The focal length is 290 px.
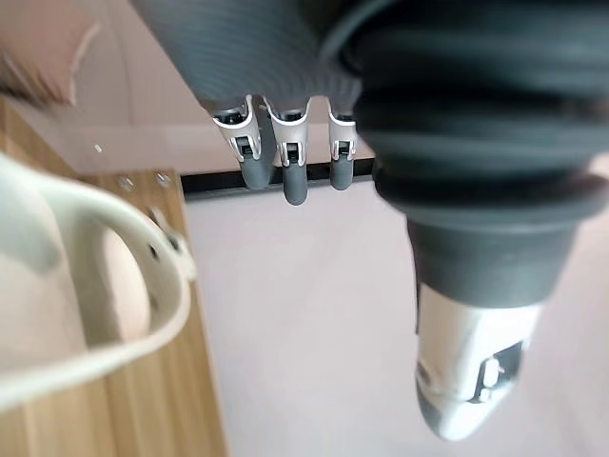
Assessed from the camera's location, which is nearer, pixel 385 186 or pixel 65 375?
pixel 385 186

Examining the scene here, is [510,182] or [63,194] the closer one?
[510,182]

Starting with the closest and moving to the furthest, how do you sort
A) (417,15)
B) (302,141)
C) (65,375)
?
(417,15), (65,375), (302,141)

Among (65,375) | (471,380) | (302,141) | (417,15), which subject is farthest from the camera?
(302,141)

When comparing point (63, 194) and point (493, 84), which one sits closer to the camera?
point (493, 84)

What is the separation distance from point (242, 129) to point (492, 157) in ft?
0.328

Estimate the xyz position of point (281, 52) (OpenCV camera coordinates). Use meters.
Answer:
(-0.007, -0.039, 0.061)

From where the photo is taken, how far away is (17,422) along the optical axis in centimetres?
12.4

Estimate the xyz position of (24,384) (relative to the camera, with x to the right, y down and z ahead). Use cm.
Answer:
(-9.0, 4.6, 8.8)

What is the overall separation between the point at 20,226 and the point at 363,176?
308 millimetres

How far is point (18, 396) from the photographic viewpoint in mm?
86

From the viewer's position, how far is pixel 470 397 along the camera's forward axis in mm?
69

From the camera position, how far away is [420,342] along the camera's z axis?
0.074m

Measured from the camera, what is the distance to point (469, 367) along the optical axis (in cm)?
6.5

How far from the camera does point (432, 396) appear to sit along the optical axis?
2.95 inches

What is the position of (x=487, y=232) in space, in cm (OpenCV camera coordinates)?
(3.0, -0.1, 5.0)

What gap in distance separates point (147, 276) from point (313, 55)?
0.116 m

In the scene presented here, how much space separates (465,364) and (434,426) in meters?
0.031

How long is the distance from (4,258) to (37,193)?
0.025 metres

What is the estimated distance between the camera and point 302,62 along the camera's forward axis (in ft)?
0.207

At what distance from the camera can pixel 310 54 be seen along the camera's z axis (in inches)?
2.37

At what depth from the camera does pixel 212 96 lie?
0.077 m
